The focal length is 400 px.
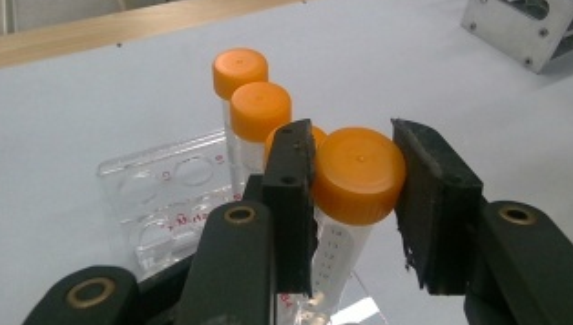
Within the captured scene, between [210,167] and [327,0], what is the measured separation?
32.9 cm

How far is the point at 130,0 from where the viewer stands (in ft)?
4.889

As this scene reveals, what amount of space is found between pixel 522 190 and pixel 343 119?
136 millimetres

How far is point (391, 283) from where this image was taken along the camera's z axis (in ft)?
0.713

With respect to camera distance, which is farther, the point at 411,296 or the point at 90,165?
the point at 90,165

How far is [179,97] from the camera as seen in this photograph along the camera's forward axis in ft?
1.062

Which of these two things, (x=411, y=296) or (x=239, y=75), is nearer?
(x=239, y=75)

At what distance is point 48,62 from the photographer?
1.155ft

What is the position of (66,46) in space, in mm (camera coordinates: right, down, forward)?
(-221, -117, 407)

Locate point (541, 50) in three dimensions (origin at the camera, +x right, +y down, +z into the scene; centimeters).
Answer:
(23.1, -10.2, 34.0)

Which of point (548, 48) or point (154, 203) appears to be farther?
point (548, 48)

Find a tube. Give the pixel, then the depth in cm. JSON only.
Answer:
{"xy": [347, 203], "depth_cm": 8.9}

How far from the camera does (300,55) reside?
36.7cm

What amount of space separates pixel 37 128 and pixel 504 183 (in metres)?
0.335

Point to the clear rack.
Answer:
[165,198]

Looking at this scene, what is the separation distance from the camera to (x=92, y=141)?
289 millimetres

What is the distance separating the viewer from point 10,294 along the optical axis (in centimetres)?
21.5

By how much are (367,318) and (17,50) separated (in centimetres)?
41.3

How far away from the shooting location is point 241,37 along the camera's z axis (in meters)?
0.386
